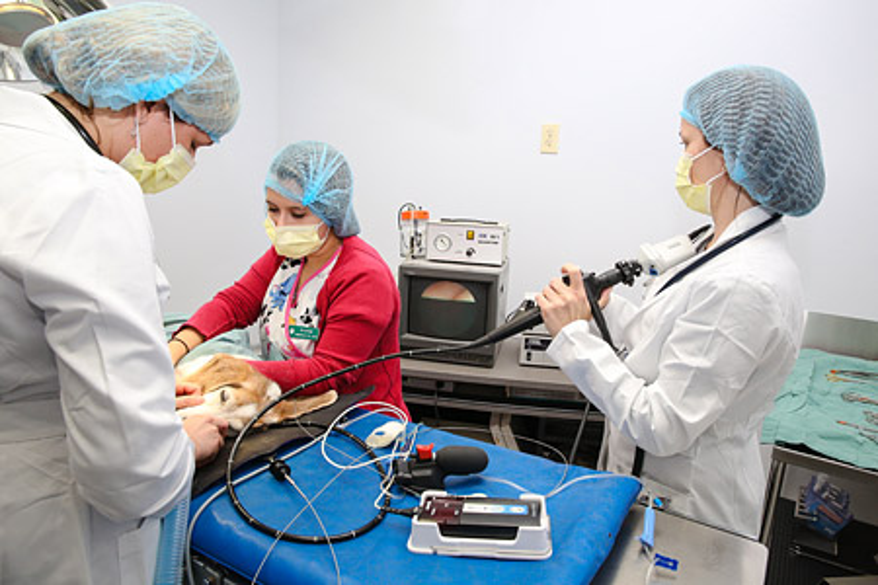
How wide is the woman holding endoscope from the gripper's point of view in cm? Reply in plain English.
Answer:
Something like 42.6 centimeters.
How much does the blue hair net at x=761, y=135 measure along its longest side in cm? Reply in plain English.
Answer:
It comes to about 29.1 centimeters.
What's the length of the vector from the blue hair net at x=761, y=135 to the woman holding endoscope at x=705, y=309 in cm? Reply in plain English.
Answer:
That's roughly 31.7 centimeters.
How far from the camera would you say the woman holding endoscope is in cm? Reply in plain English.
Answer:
Maybe 103.0 centimeters.
